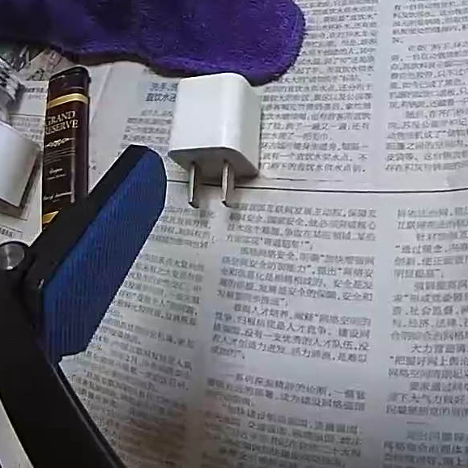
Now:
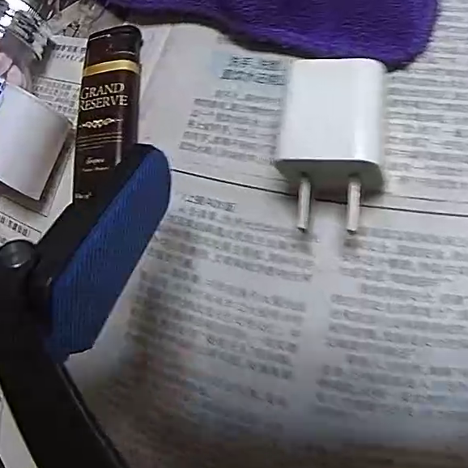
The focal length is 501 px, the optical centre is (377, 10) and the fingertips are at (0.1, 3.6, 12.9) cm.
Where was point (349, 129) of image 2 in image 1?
[218, 128]
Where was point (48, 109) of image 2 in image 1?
[22, 137]
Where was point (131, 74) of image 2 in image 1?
[81, 103]
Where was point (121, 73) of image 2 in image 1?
[73, 103]
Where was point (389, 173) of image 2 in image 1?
[261, 161]
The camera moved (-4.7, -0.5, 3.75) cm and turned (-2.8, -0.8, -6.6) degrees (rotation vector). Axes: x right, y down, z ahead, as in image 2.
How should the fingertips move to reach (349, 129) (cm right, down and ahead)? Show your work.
In image 1: (218, 128)
Lens distortion: too large to triangulate
Depth by eye: about 11.8 cm
Right of the camera = (x - centre x) * depth / focal length = (349 - 377) * 11.8 / 501 = -0.7 cm
Down from the camera = (y - centre y) * depth / focal length = (129 - 10) * 11.8 / 501 = 2.8 cm
From the fingertips = (right, down, depth) - fingertips = (-0.7, 2.8, 11.8) - (0.1, 3.6, 12.9) = (-0.8, -0.8, -1.1) cm
Between the fingers? maybe
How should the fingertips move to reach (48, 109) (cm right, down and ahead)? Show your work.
In image 1: (22, 137)
Lens distortion: too large to triangulate
Depth by eye: about 13.6 cm
Right of the camera: about -10.8 cm
Down from the camera: about 3.3 cm
From the fingertips = (right, down, depth) - fingertips = (-10.8, 3.3, 13.6) - (0.1, 3.6, 12.9) = (-10.9, -0.3, 0.7) cm
Between the fingers? no
